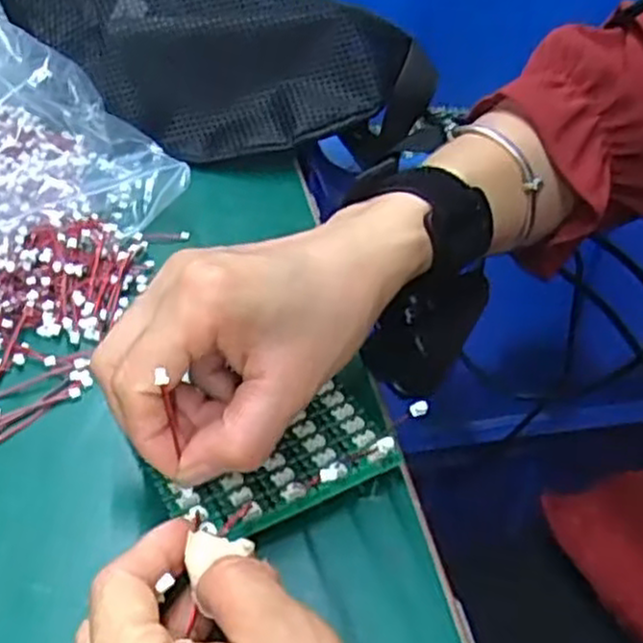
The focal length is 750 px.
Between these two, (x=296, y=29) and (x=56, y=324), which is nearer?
(x=56, y=324)

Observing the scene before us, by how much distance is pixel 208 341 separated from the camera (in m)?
0.253

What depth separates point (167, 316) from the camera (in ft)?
0.829

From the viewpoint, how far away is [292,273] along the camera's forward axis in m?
0.263

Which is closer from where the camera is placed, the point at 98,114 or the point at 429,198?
the point at 429,198

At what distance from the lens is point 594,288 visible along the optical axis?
48.8 cm

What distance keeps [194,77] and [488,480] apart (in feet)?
1.788

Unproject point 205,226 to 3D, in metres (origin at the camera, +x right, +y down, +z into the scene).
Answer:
(-0.065, -0.053, 0.409)

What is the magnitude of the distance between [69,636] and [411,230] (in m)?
0.189

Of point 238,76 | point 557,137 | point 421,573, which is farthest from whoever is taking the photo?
point 238,76

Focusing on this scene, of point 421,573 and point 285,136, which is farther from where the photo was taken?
point 285,136

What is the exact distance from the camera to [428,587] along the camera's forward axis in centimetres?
28.1

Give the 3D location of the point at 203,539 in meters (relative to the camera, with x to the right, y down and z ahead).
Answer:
(-0.039, 0.070, 0.250)

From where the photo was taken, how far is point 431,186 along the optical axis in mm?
310

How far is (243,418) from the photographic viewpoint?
0.262 m

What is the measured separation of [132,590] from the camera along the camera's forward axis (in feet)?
0.705

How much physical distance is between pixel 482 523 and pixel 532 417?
125 millimetres

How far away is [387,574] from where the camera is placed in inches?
11.16

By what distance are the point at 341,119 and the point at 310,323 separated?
0.688ft

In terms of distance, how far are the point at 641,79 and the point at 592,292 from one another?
0.179 m

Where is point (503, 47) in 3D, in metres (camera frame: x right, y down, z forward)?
(0.256, -0.394, 1.093)

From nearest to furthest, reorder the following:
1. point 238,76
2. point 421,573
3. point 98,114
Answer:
point 421,573, point 98,114, point 238,76

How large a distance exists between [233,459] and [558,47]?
24.5 cm
